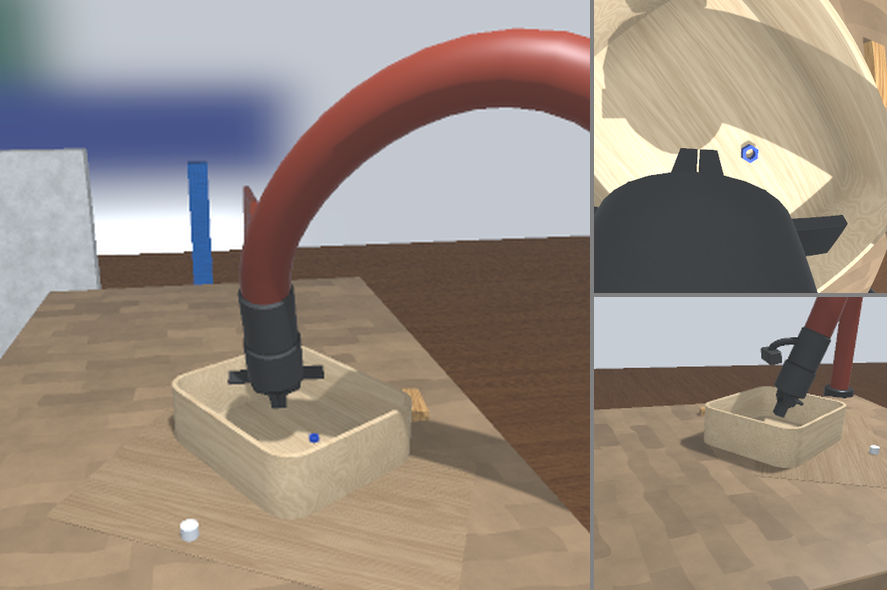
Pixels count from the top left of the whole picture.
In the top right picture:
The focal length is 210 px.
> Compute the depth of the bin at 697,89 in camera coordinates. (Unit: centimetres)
15.8cm
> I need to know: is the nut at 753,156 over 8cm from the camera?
Yes
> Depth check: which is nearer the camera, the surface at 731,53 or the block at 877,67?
The surface at 731,53
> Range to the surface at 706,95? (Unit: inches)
6.3in
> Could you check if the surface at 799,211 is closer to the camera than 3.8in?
No
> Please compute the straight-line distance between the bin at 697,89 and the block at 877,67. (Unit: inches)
7.7in
